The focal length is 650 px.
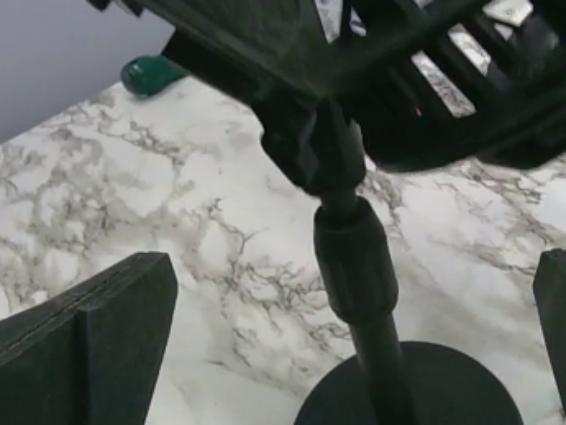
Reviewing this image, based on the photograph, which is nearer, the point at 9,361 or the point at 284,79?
the point at 9,361

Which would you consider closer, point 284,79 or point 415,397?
point 284,79

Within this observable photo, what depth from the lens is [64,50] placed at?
0.667 metres

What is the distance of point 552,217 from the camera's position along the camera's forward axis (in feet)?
1.228

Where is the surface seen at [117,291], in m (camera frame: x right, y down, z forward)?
(-0.030, 0.014, 0.126)

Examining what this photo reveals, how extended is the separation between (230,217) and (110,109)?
0.751ft

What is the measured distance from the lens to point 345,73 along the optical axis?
0.512 ft

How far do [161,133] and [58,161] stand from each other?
90mm

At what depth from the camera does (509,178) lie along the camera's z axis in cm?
41.0

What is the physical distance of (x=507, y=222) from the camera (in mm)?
382

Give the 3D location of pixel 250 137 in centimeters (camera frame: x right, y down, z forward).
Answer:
(-2.5, -6.1, 52.7)

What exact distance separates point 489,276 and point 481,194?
7.1 cm

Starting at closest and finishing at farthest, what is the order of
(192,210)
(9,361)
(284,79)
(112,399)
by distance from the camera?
(9,361)
(112,399)
(284,79)
(192,210)

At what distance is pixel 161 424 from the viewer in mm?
349

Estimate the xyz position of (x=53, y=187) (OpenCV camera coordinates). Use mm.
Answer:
(-182, -21, 548)

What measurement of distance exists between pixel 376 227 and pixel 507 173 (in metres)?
0.243

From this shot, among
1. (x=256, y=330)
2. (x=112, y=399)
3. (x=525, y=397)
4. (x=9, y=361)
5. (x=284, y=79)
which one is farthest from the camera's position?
(x=256, y=330)

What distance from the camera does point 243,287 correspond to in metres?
0.404

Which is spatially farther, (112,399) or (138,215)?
(138,215)

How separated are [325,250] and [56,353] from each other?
0.111 m

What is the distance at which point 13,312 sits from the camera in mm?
447

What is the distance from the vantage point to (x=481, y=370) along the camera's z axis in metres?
0.303
